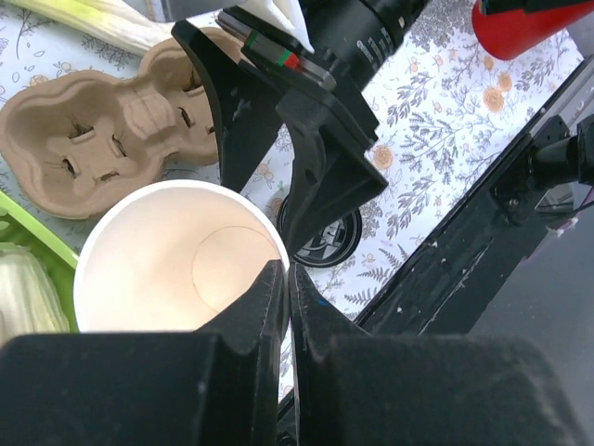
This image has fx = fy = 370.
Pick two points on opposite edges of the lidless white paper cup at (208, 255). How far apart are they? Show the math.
True span ≈ 8.3 cm
Edges: (80, 257), (287, 254)
Span in pixels = √((287 - 80)² + (257 - 254)²) = 207 px
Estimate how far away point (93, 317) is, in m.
0.149
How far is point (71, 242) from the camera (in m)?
0.328
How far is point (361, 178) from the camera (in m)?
0.213
